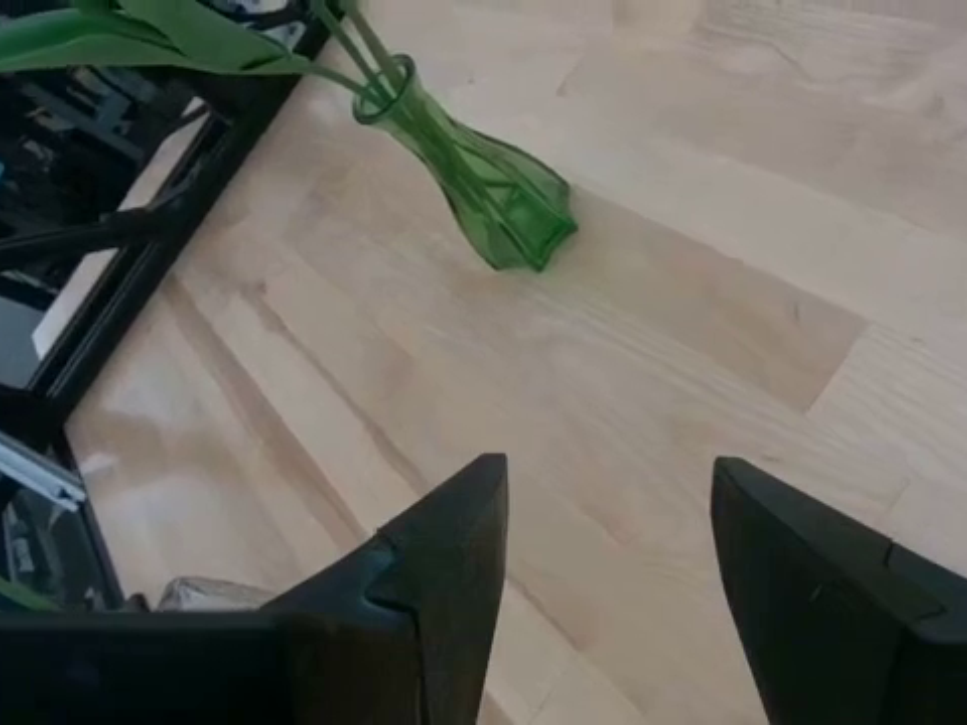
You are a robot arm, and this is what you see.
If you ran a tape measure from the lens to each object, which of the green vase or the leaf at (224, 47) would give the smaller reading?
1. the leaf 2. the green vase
1.
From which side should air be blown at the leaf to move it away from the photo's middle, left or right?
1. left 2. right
2.
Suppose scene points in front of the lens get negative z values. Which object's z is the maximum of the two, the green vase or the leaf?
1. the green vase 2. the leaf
2.
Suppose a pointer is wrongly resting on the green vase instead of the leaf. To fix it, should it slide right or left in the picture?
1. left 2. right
1.
